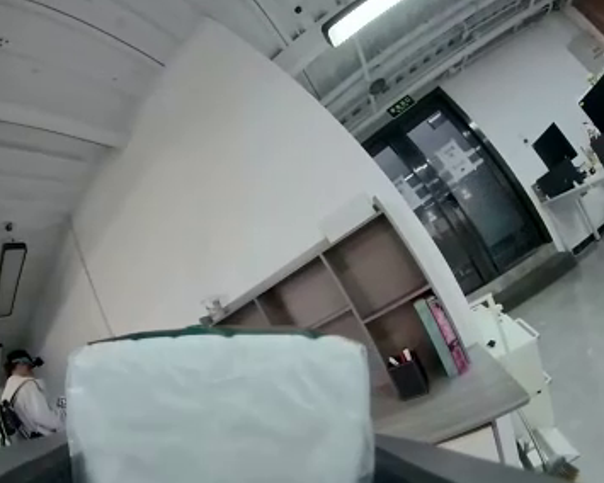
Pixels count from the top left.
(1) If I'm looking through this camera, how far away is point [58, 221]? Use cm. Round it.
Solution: 174 cm
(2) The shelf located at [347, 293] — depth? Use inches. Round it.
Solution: 36 in
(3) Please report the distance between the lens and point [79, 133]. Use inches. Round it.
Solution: 48 in
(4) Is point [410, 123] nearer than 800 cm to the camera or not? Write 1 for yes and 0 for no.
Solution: 1
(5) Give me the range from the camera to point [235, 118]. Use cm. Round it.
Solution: 127 cm
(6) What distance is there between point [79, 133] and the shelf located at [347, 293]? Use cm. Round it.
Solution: 177 cm
